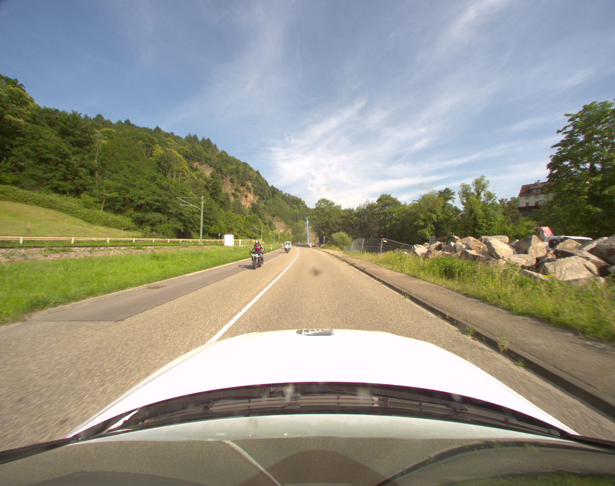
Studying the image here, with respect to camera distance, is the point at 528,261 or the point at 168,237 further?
the point at 168,237

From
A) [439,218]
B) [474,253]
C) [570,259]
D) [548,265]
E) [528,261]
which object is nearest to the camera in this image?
[548,265]

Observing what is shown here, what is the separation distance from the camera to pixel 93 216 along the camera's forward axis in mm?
40304

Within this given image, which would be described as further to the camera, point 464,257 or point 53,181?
point 53,181

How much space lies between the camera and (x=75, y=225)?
36.2 metres

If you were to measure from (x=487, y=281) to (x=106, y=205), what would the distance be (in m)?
67.6

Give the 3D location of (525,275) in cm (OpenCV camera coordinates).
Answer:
(574, 91, 619)

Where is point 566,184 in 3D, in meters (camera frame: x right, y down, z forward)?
(22.14, -4.94, 20.01)

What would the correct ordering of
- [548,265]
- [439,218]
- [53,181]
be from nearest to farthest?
[548,265] → [439,218] → [53,181]

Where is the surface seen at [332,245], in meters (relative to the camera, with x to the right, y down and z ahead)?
(4.66, 0.95, 52.20)

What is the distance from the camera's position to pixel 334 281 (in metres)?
8.98

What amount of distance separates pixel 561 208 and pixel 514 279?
2578cm

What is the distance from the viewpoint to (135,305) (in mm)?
5812

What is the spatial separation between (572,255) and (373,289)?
614 centimetres

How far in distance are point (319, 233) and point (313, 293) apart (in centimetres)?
7232

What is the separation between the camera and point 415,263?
12374 millimetres

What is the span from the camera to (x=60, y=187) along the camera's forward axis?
4523cm

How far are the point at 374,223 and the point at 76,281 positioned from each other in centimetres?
5877

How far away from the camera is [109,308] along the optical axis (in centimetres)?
549

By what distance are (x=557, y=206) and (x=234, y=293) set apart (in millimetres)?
28224

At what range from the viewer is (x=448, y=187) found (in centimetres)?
4038

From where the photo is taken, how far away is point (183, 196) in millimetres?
48142
